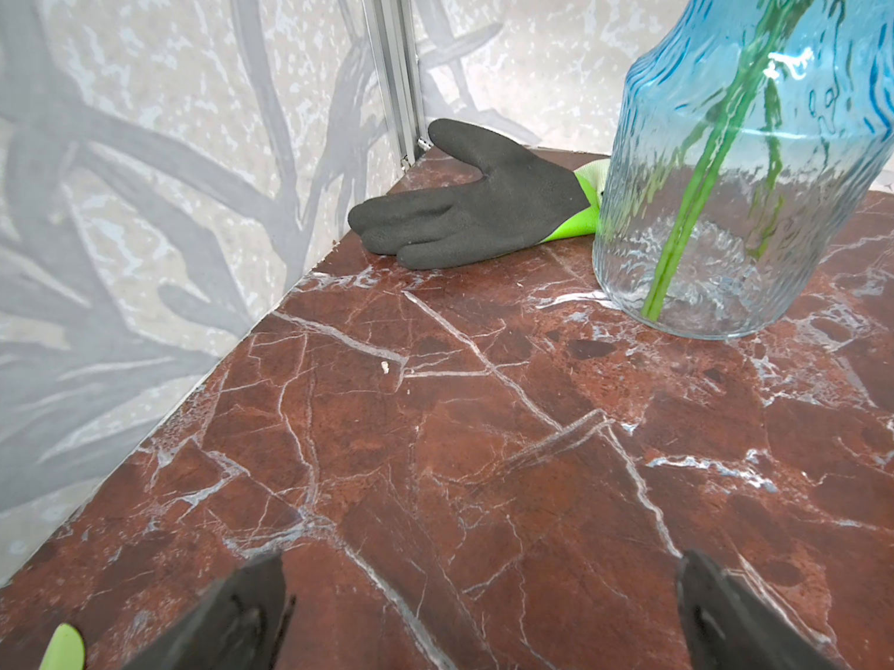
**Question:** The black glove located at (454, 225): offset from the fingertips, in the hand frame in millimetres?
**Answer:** Left: 17 mm, then up: 34 mm, then forward: 233 mm

